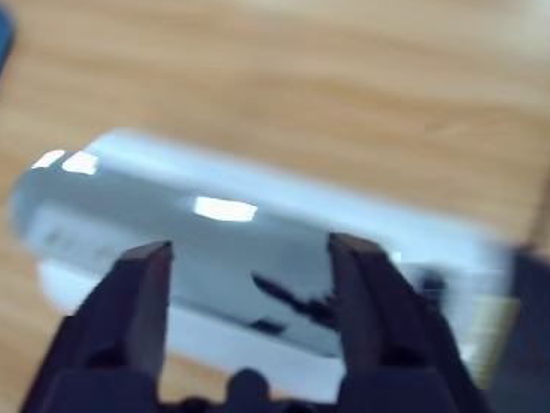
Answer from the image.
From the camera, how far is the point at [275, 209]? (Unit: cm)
19.2 centimeters
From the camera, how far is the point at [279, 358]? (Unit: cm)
18.2 centimeters
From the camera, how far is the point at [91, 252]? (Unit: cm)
19.3 centimeters
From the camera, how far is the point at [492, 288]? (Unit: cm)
22.0 centimeters
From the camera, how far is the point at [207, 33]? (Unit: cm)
47.1 centimeters
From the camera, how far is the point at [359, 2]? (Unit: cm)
45.7 centimeters
